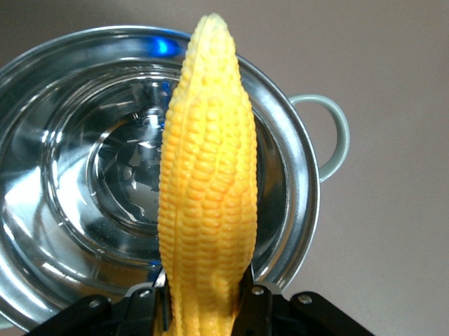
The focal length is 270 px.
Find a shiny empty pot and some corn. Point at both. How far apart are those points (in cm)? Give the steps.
Shiny empty pot: at (71, 211), depth ≈ 22.1 cm
Corn: at (207, 176), depth ≈ 10.6 cm
Gap in the image plane ≈ 12.4 cm
Depth gap = 22.1 − 10.6 = 11.5 cm
Distance = √(gap in the image plane² + depth gap²) = √(12.4² + 11.5²) = 16.9 cm
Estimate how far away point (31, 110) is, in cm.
17.1
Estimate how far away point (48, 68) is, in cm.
15.2
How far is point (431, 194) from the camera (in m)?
0.392
